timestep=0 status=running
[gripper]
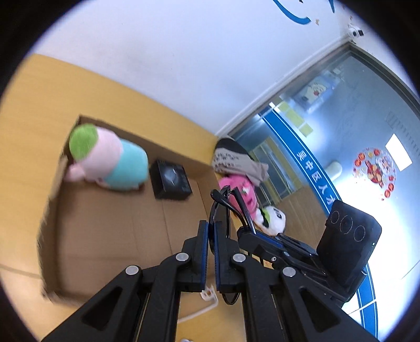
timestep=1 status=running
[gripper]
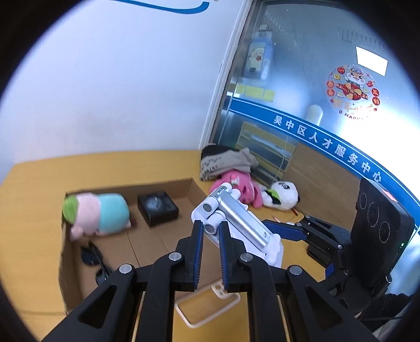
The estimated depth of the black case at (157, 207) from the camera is 436 mm.
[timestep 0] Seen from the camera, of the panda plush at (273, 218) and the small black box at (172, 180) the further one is the panda plush.
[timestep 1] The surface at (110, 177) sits 575 mm from the camera.
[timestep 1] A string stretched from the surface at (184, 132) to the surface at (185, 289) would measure 995 mm.
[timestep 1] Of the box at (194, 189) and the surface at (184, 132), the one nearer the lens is the box at (194, 189).
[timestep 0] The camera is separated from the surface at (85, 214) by 224 mm.
